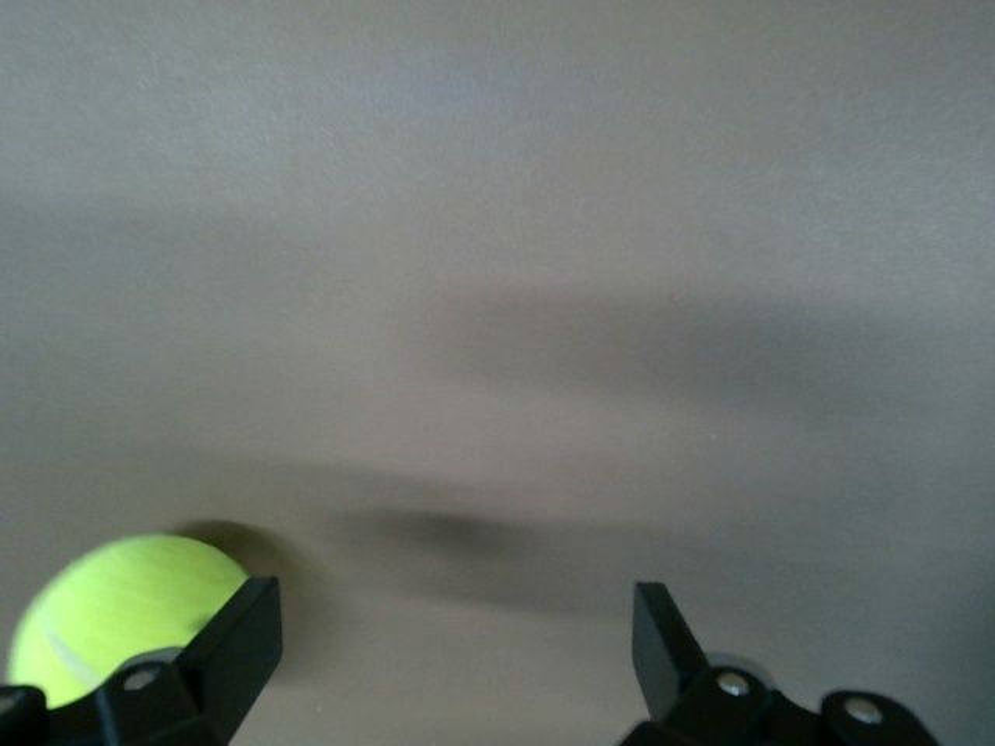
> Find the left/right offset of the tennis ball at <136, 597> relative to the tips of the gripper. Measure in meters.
I'd say 0.096 m to the left.
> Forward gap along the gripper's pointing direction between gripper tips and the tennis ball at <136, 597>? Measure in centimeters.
That'd be 1.0 cm.
